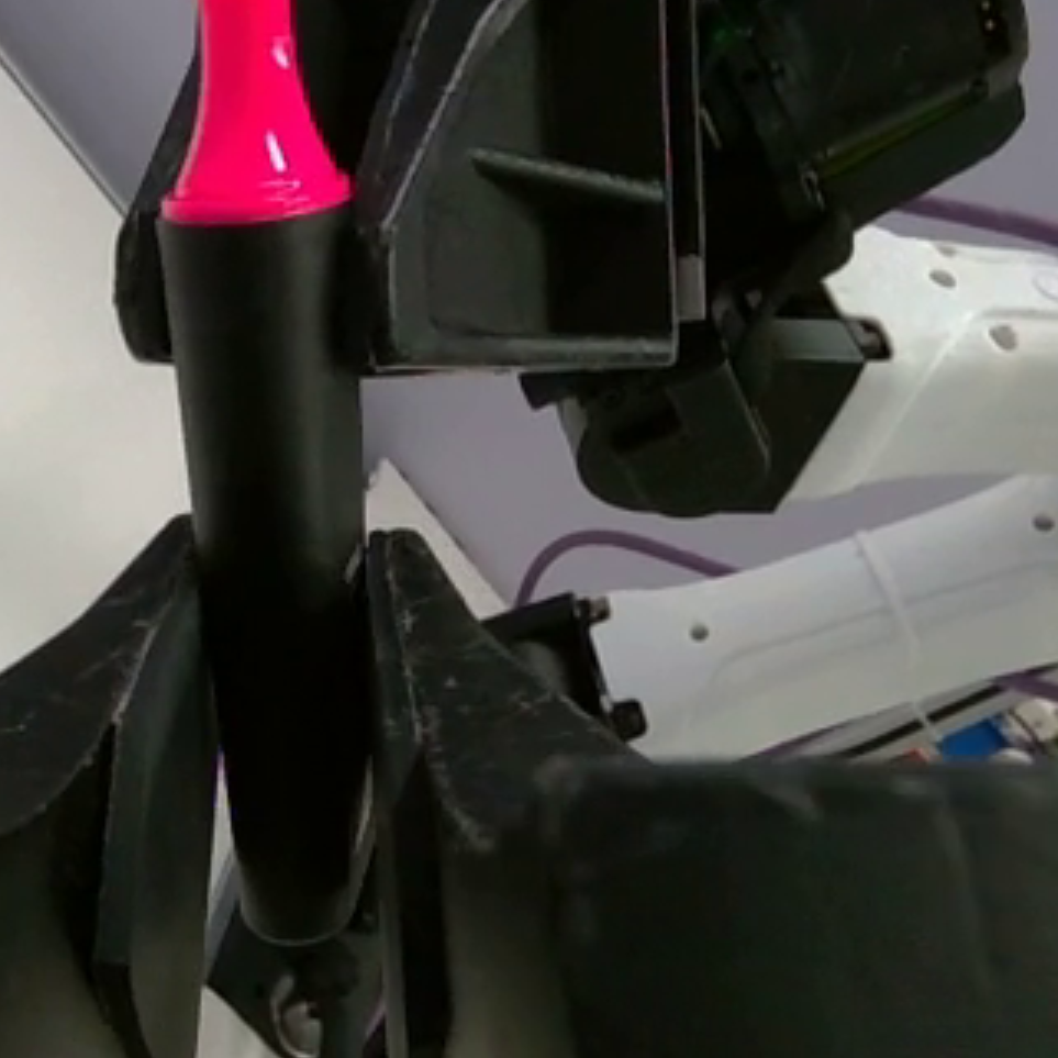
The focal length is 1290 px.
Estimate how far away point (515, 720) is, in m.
0.09
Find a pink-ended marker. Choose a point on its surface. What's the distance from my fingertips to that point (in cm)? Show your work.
Where the fingertips would meet: at (294, 545), depth ≈ 14.9 cm
Pink-ended marker: at (258, 205), depth ≈ 11.4 cm
Ahead = object depth − fingertip depth = 11.4 − 14.9 = -3.5 cm
Right of the fingertips ≈ -0.2 cm
Down from the fingertips ≈ -3.4 cm
Distance = √(ahead² + right² + down²) = √((-3.5)² + (-0.2)² + (-3.4)²) = 4.9 cm
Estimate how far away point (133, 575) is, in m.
0.12
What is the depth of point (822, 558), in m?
0.45
